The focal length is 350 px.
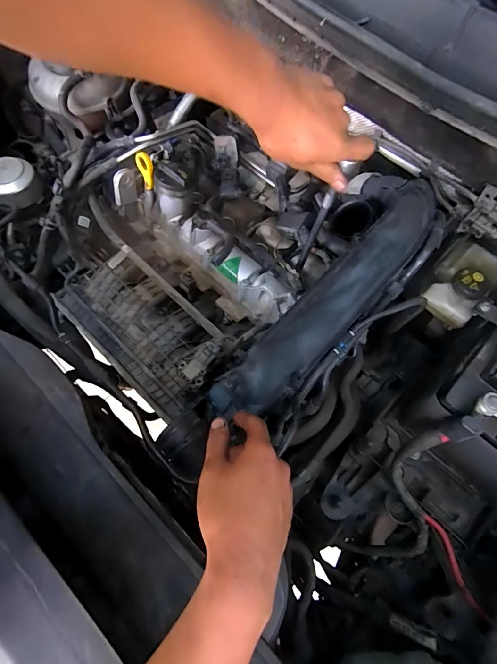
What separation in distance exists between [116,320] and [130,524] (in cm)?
31.8

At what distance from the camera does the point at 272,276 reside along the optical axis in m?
0.590

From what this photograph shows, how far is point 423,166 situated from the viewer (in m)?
0.577

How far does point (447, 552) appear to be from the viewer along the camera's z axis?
0.495 metres

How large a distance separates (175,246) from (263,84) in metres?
0.365

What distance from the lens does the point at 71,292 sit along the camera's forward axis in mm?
618

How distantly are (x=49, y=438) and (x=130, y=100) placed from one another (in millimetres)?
623

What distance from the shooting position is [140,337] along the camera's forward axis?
1.907ft

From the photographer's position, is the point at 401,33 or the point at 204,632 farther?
the point at 401,33

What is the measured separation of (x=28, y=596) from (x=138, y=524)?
0.400 feet

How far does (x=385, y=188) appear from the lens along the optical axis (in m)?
0.548

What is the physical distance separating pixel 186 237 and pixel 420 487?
562 mm

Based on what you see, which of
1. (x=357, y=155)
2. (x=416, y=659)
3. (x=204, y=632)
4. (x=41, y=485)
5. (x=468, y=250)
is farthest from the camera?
(x=468, y=250)

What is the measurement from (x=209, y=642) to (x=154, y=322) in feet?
1.437

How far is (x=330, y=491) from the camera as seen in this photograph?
0.573m

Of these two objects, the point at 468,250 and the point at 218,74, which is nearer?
the point at 218,74

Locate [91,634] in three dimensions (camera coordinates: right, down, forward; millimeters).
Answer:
(-125, 240, 282)

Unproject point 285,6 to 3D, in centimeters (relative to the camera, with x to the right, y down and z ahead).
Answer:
(5.0, -44.1, 48.0)

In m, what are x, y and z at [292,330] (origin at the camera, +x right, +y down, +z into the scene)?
(0.057, -0.002, 0.458)

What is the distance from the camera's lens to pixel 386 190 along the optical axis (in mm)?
548

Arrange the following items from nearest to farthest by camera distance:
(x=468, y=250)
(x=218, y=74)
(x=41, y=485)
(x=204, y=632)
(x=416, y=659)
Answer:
(x=204, y=632), (x=218, y=74), (x=41, y=485), (x=416, y=659), (x=468, y=250)

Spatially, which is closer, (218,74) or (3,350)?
(218,74)

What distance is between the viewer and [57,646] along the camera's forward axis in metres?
0.279
